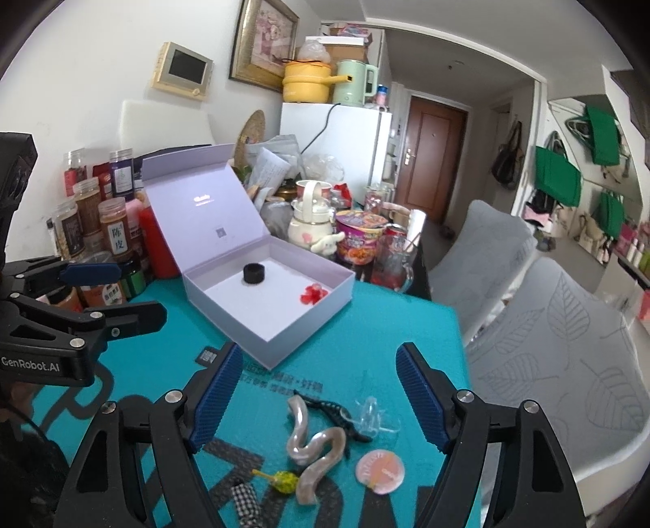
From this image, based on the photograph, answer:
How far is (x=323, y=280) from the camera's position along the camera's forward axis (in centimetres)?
49.4

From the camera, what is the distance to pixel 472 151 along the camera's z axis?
2.65m

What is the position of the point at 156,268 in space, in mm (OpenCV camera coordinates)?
(-344, -18, 448)

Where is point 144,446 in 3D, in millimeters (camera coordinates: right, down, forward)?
(-203, 197, 184)

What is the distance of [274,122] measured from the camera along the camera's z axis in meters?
1.06

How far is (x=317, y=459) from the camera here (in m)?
0.20

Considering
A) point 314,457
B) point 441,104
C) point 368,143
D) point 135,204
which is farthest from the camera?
point 441,104

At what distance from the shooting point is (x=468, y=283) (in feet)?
2.31

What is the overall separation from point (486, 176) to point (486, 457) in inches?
120.79

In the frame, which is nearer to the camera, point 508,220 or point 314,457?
point 314,457

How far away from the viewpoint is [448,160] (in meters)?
3.16

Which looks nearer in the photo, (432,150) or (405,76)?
(405,76)

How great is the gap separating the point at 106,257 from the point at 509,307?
780mm

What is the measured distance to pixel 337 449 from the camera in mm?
201

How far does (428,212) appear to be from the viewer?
12.004 ft

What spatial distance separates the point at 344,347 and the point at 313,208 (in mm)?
274

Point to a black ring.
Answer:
(254, 273)

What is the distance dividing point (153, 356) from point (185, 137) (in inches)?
24.92
